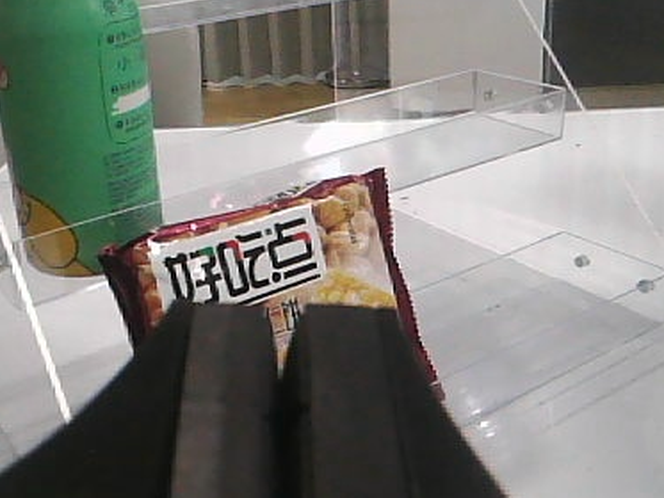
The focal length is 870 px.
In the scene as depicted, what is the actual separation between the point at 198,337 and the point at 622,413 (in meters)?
0.390

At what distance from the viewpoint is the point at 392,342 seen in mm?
107

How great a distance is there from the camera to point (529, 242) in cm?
64.0

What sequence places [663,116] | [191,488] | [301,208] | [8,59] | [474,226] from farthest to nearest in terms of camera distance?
[663,116]
[474,226]
[301,208]
[8,59]
[191,488]

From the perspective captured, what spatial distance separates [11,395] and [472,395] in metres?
0.251

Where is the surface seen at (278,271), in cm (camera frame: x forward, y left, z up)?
(38.0, 2.3, -1.0)

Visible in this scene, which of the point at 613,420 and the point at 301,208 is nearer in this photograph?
the point at 301,208

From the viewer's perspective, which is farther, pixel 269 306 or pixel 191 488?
pixel 269 306

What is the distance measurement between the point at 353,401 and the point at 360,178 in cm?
32.3

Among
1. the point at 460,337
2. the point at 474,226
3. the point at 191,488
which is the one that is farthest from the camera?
the point at 474,226

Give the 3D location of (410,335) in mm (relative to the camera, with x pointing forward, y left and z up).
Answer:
(429, -37, -41)

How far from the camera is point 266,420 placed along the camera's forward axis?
0.092m

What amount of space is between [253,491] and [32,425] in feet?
1.356

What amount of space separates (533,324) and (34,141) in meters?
0.313

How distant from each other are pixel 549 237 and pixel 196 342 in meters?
0.569

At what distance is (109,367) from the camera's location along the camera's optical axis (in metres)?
0.507

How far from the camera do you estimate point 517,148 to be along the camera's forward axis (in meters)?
0.522

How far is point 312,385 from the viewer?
9.5 centimetres

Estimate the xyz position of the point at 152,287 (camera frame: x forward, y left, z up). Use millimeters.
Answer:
(351, 72, -15)

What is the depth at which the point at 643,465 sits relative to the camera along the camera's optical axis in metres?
0.417

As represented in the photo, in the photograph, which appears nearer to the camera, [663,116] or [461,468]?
[461,468]

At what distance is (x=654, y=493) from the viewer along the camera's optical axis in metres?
0.400

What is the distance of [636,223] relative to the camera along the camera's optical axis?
0.665 metres
